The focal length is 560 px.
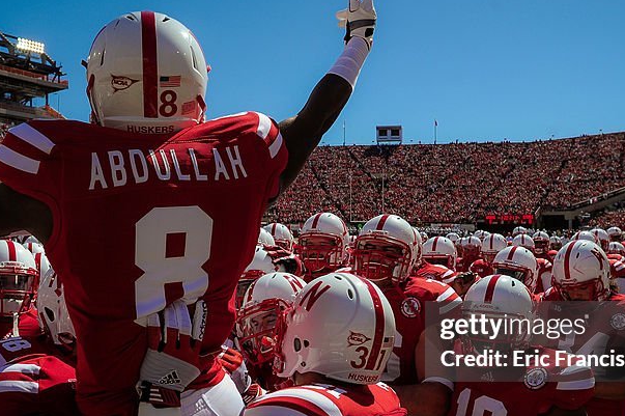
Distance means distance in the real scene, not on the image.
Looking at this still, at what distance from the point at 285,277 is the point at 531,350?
172 cm

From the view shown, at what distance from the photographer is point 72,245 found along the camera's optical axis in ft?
5.81

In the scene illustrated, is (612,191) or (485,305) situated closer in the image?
(485,305)

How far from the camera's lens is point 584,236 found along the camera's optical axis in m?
12.7

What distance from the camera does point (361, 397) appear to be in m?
2.25

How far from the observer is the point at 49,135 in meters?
1.84

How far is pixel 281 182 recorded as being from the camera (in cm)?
227

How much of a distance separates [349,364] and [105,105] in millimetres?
1415

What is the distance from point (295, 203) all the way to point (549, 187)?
21.7 metres

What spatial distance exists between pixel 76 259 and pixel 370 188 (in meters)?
51.3

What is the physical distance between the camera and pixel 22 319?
4.33m

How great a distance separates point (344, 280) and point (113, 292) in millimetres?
1154

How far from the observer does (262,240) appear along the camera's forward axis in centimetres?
878

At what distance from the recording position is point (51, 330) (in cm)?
302

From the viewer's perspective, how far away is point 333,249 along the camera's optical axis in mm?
6790

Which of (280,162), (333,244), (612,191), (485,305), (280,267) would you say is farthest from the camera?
(612,191)

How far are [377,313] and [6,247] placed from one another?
12.0ft

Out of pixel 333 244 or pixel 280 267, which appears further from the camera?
pixel 280 267

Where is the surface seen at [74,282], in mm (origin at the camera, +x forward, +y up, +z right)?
(1809, -240, -762)

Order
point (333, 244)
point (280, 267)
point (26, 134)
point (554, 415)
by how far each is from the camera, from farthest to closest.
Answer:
point (280, 267) > point (333, 244) > point (554, 415) > point (26, 134)

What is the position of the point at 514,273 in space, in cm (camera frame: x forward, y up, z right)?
(830, -97, 300)

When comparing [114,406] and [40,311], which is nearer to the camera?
[114,406]

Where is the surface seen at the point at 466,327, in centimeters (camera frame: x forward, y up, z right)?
(377, -81, 104)
